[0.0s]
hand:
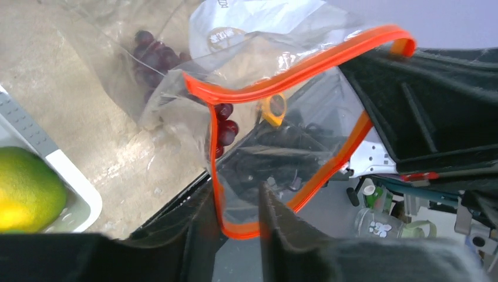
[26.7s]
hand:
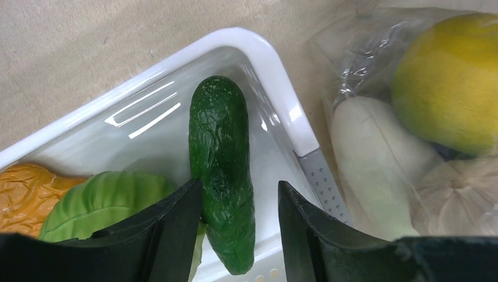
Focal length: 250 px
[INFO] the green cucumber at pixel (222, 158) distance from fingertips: 1 inch
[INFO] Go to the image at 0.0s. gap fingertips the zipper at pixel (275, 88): 3 inches
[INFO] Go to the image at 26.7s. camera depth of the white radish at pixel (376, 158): 6 inches
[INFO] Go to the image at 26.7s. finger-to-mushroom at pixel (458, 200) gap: 4 inches
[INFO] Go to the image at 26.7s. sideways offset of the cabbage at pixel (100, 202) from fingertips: left 3 inches
